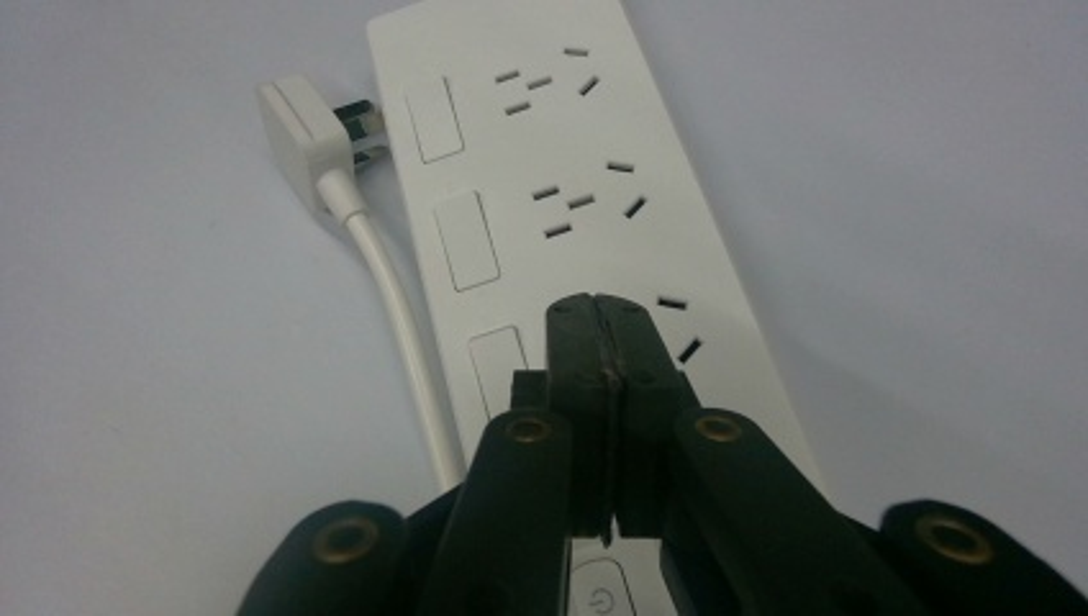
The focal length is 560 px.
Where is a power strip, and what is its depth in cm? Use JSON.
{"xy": [558, 201], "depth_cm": 16.3}
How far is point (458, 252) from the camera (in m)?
0.163
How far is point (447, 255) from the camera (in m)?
0.163
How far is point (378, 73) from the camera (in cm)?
18.6
